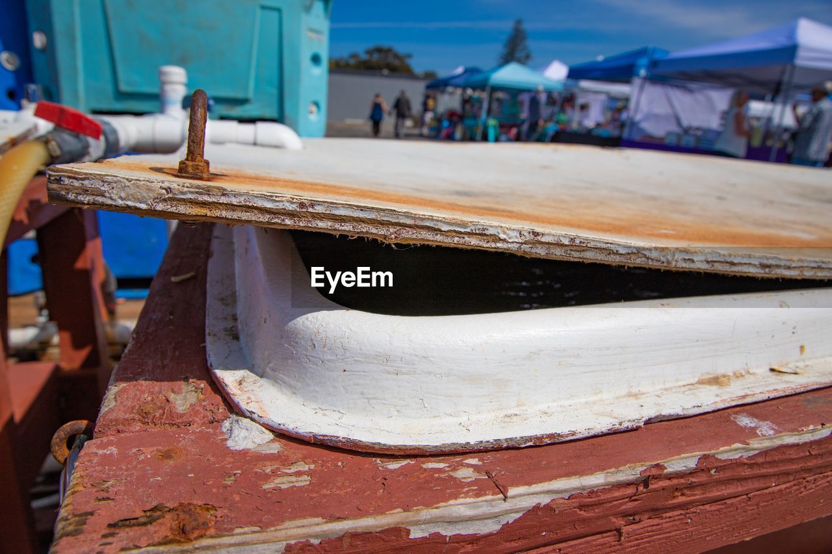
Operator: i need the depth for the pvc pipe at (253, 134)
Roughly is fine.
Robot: approximately 1.4 m
